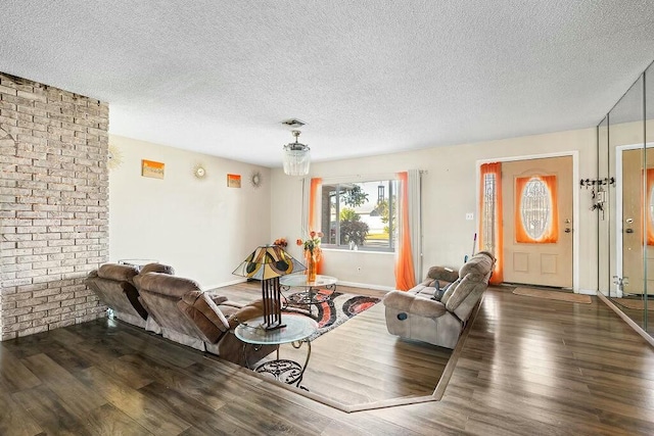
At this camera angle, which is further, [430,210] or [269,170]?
[269,170]

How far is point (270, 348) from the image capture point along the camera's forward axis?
10.1 ft

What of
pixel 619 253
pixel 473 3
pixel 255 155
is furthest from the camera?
pixel 255 155

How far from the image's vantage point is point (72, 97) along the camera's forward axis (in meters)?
3.26

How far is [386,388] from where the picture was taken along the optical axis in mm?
2555

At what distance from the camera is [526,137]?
484cm

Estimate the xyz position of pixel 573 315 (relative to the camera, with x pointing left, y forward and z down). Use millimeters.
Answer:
(-2886, 3570, 1135)

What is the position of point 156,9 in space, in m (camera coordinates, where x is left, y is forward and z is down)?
(1.05, 1.89, -1.29)

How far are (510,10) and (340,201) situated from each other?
16.6 ft

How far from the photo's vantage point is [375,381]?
267 cm

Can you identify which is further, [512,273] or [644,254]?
[512,273]

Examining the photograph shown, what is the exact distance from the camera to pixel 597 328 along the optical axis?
10.3 ft

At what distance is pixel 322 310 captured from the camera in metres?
4.66

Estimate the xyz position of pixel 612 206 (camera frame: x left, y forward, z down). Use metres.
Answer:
(-3.51, 3.75, -0.14)

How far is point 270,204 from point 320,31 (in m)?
5.80

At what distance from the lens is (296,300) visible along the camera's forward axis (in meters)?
5.24

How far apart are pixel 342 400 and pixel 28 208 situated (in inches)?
135

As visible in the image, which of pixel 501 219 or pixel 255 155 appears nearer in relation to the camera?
pixel 501 219

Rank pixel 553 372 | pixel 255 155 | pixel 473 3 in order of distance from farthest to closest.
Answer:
pixel 255 155, pixel 553 372, pixel 473 3

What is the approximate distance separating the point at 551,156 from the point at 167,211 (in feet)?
21.0

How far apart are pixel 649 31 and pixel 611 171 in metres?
2.26

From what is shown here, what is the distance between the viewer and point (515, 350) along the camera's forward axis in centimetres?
265

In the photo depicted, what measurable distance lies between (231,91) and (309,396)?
2.84m
